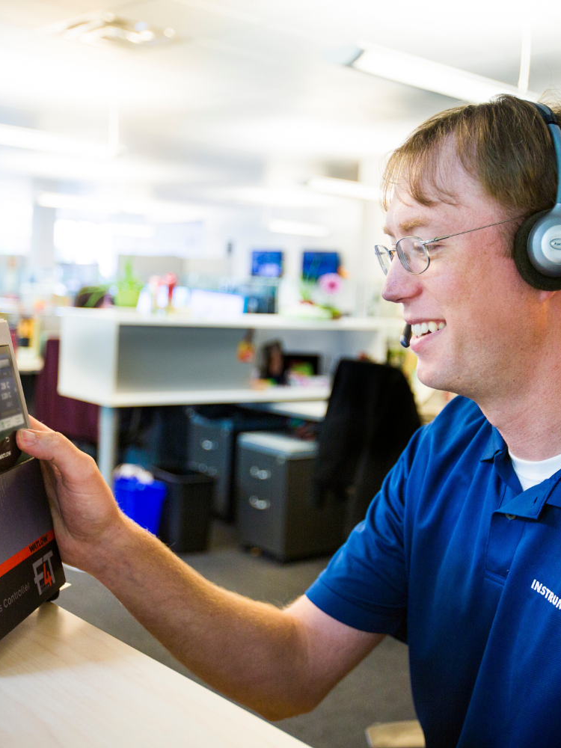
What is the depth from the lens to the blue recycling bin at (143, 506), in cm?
350.2
